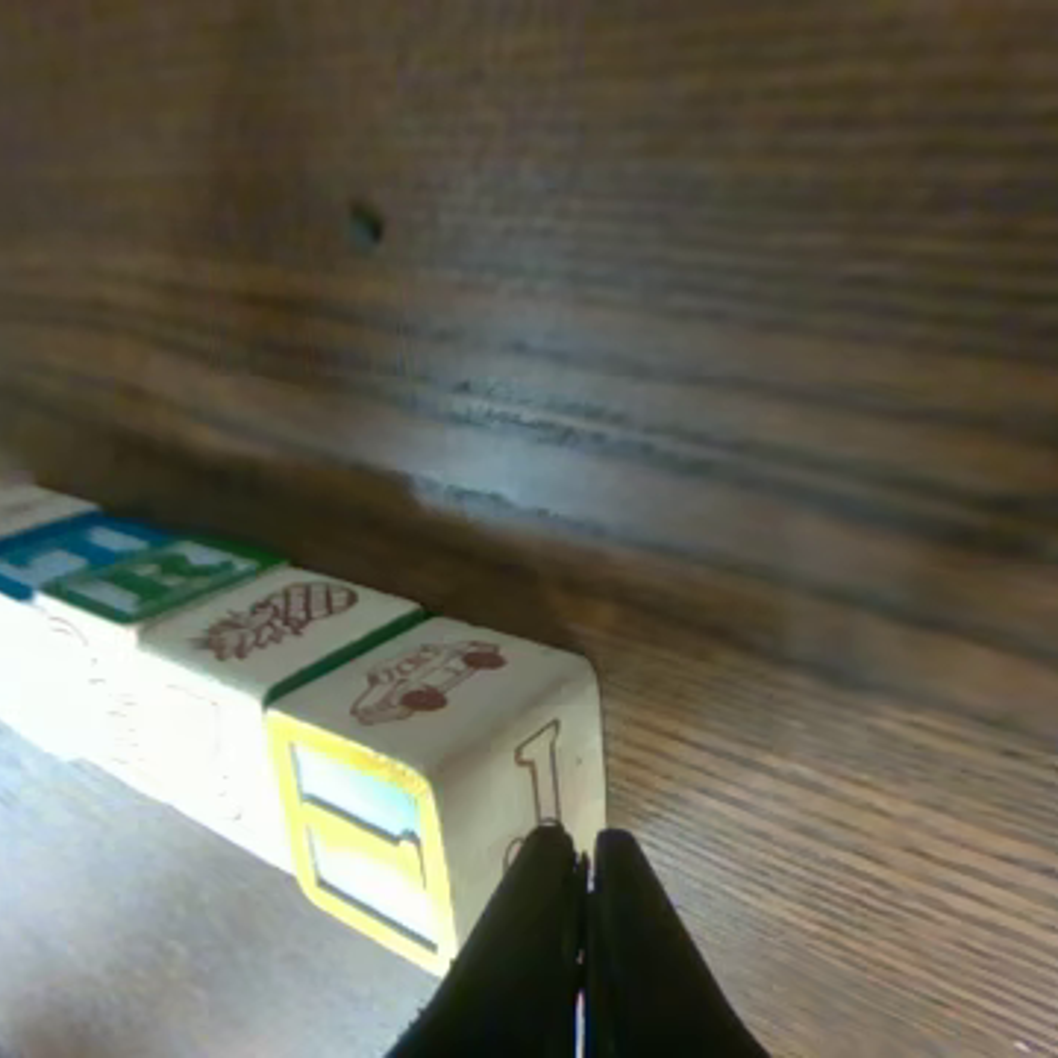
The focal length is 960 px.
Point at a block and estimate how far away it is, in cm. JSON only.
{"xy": [439, 745], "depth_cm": 10.6}
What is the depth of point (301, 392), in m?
0.14
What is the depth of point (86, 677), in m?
0.15
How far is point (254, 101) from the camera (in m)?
0.13
